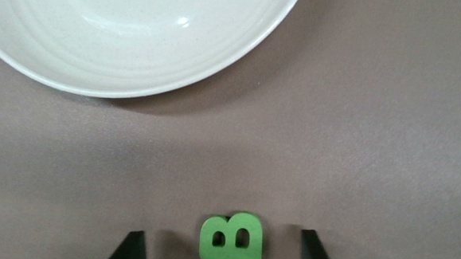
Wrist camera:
To line the gripper up with the cream plate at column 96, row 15, it should move 7.1 centimetres left and 12.1 centimetres up.
The left/right displacement of the green letter relative to the tool tip is 0.5 centimetres right.
The camera sees the cream plate at a depth of 17.1 centimetres.
